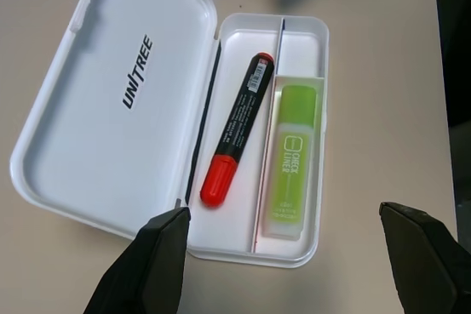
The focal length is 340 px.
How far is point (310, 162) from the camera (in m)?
0.224
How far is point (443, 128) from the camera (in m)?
0.240
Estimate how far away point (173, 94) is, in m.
0.223
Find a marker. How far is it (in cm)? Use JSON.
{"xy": [230, 148], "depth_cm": 21.9}
